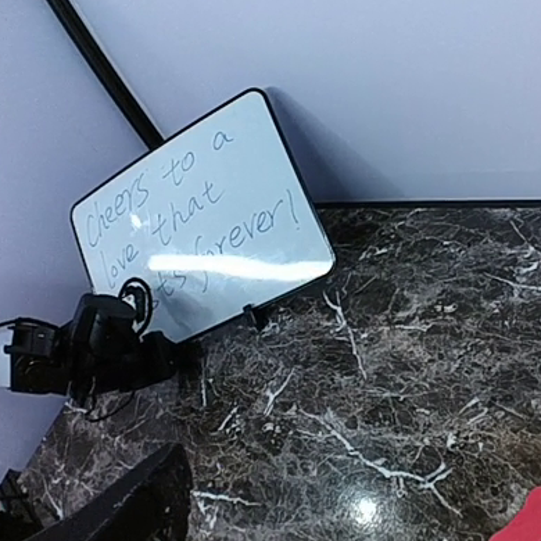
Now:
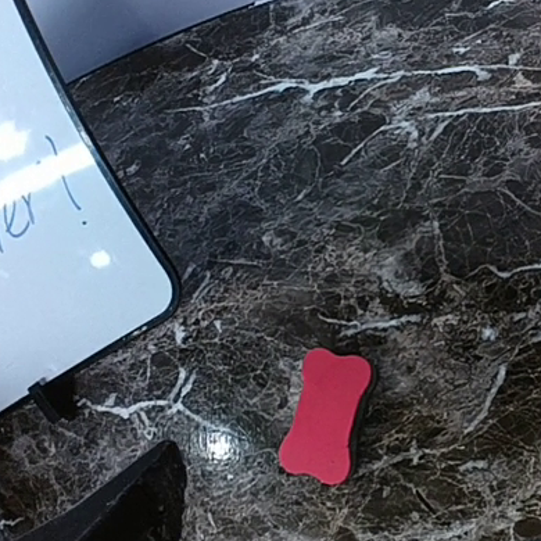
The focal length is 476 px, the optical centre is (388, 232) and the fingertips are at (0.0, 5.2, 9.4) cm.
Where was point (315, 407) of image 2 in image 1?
[523, 522]
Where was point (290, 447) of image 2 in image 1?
[497, 539]
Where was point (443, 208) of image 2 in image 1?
out of view
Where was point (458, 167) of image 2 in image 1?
out of view
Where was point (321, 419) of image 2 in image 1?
[524, 530]
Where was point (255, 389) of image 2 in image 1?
[489, 495]
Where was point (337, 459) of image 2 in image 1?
out of view
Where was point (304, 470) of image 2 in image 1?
out of view
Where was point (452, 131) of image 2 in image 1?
out of view
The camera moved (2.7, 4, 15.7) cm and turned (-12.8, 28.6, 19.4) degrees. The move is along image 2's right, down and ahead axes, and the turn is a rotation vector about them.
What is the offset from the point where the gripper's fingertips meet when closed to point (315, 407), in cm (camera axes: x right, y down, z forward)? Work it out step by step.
Match in image 1: (523, 522)
Lens distortion: too large to triangulate
Estimated depth ≈ 23.5 cm
Right of the camera ≈ -3.8 cm
Down from the camera ≈ 9.1 cm
From the fingertips = (right, down, depth) - fingertips = (-3.8, 9.1, 23.5) - (0.0, 5.2, 9.4) = (-3.8, 3.9, 14.1) cm
Between the fingers? no
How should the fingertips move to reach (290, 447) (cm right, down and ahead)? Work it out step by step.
Match in image 1: (497, 539)
Lens distortion: too large to triangulate
Estimated depth ≈ 22.8 cm
Right of the camera ≈ -5.1 cm
Down from the camera ≈ 11.2 cm
From the fingertips = (right, down, depth) - fingertips = (-5.1, 11.2, 22.8) - (0.0, 5.2, 9.4) = (-5.1, 6.0, 13.4) cm
Between the fingers? no
